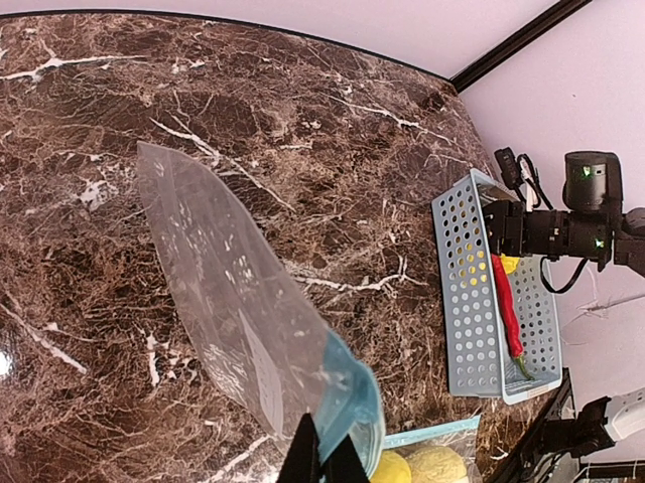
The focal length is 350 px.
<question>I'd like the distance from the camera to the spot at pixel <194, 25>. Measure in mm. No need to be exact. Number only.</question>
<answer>354</answer>
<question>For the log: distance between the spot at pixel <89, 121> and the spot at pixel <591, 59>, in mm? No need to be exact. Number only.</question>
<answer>848</answer>
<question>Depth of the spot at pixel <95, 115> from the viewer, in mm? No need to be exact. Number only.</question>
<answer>261</answer>
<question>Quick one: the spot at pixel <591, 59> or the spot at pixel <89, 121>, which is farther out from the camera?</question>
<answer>spot at pixel <591, 59></answer>
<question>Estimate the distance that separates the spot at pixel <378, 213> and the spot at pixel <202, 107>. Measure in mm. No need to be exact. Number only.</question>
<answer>234</answer>
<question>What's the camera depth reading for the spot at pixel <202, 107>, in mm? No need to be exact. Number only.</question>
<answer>325</answer>
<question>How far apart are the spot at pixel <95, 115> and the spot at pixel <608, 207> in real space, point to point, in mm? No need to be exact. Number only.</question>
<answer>534</answer>
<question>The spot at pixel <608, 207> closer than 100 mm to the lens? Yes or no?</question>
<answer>no</answer>
